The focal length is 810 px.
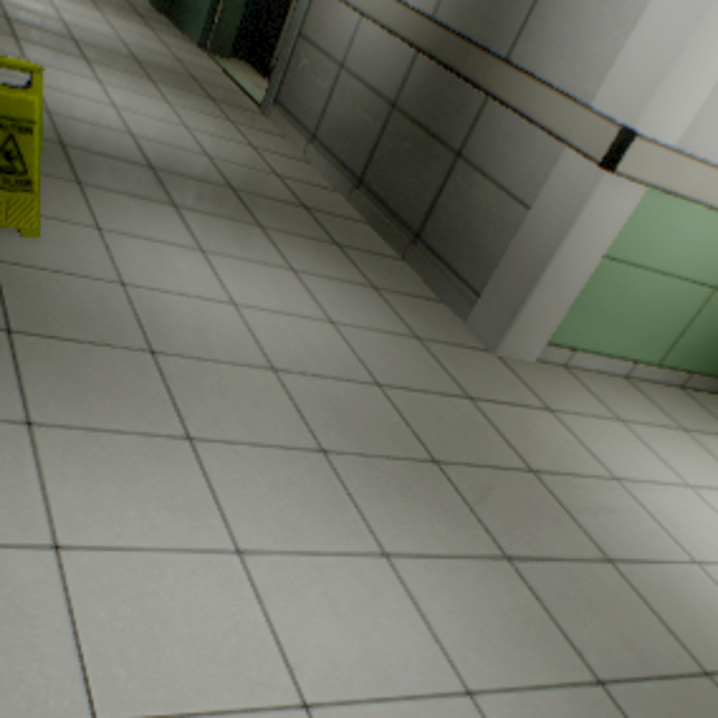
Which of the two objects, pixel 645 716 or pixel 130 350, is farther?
pixel 130 350

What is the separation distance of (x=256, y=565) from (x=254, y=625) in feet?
0.75

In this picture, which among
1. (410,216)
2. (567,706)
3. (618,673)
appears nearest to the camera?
(567,706)

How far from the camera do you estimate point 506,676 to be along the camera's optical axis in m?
2.17

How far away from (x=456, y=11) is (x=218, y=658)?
4.28 metres

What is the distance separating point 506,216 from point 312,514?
2489mm

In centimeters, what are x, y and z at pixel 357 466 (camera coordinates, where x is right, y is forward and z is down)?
(-2, 279, 39)

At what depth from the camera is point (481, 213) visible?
4.61 metres

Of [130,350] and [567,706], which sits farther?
[130,350]

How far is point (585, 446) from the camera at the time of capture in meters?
3.80

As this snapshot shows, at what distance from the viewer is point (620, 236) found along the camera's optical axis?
4277 millimetres

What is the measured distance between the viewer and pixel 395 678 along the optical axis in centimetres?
197

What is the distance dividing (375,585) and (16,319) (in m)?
1.48

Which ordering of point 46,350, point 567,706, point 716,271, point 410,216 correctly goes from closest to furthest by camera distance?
1. point 567,706
2. point 46,350
3. point 716,271
4. point 410,216

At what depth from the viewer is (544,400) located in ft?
13.4

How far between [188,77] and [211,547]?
5693 millimetres

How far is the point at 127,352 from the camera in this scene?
9.12 feet

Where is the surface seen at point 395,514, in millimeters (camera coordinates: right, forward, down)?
(108, 2630, 524)

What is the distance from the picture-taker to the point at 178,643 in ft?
5.75

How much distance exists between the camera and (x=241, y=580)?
203 cm

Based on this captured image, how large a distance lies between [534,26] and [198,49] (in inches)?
180

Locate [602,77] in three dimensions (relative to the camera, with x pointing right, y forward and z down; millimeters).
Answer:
(1055, 4103, -1214)
